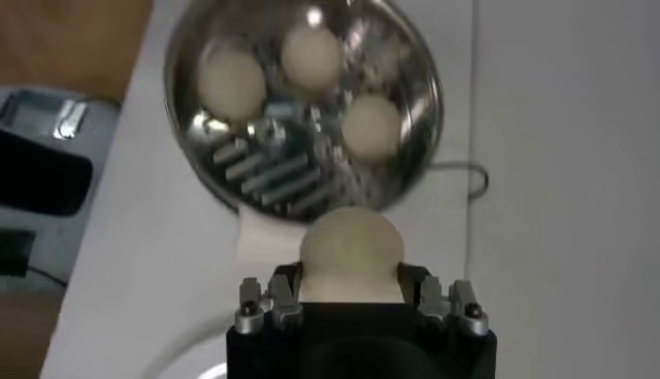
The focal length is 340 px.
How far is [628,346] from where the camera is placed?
597 mm

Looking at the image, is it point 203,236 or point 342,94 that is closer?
point 342,94

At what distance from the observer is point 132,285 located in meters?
0.463

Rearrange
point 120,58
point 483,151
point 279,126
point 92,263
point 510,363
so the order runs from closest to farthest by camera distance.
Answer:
point 279,126 → point 92,263 → point 510,363 → point 483,151 → point 120,58

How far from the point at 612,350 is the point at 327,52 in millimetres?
696

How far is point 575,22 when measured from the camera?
2.331 feet

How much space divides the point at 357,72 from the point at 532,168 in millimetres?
401

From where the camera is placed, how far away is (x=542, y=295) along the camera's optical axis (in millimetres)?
598

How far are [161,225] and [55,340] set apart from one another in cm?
18.7

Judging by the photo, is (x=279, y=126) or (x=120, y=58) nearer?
(x=279, y=126)

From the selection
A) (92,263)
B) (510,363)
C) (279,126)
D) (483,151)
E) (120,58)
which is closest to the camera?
(279,126)

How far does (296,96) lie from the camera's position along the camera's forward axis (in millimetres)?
425

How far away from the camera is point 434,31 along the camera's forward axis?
2.220 ft

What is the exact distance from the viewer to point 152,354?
45.1 cm

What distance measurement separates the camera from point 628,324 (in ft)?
1.995

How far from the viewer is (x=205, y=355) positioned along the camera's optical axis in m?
0.449

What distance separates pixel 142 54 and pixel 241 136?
0.288m

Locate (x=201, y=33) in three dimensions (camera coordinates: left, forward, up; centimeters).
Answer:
(14.6, 36.9, 17.3)

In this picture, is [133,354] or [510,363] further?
[510,363]

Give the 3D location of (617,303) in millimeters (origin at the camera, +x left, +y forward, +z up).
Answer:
(-520, 615, -206)

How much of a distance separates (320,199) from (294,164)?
53 millimetres

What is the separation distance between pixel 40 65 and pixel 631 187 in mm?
1794

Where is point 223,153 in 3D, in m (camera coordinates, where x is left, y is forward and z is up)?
(0.127, 0.386, 0.042)
